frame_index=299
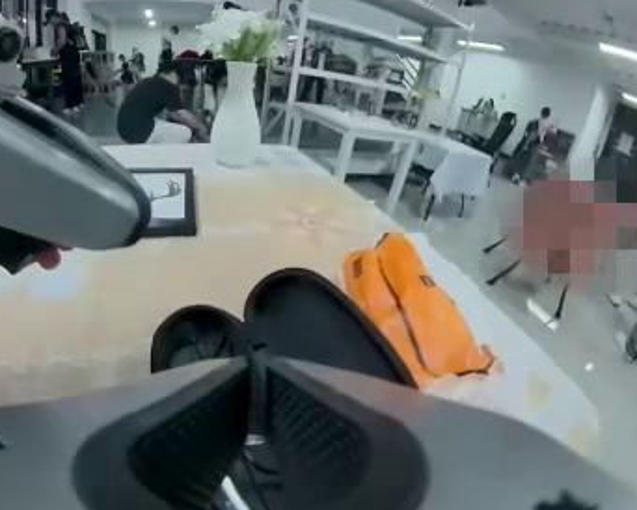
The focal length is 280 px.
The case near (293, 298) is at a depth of 22.8 centimeters.
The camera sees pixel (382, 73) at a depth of 245.0 centimeters.
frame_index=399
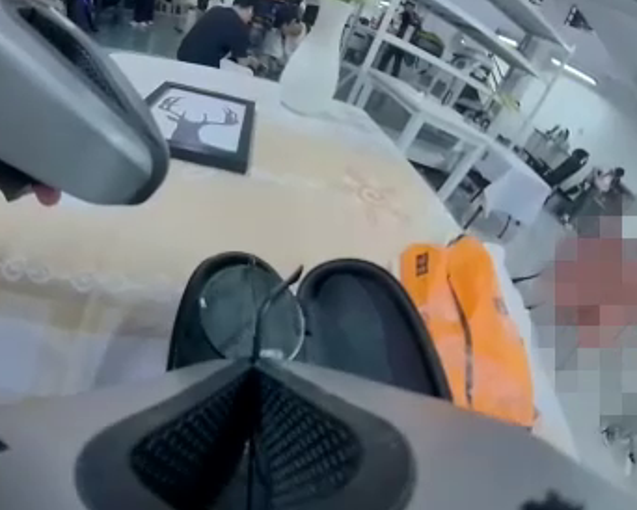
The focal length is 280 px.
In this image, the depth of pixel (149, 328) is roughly 15.2 centimeters.
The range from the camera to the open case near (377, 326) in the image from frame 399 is 19.1 centimeters.
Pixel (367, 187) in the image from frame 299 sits 294.0 centimeters from the camera.
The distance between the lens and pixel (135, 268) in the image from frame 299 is 25.3 centimeters.
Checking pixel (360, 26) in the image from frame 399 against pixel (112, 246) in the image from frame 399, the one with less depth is pixel (112, 246) in the image from frame 399.
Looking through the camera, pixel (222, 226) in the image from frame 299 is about 35.4 centimeters away.
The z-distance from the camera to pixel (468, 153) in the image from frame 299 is 223.6 centimeters.
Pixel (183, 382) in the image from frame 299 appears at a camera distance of 8.4 centimeters.
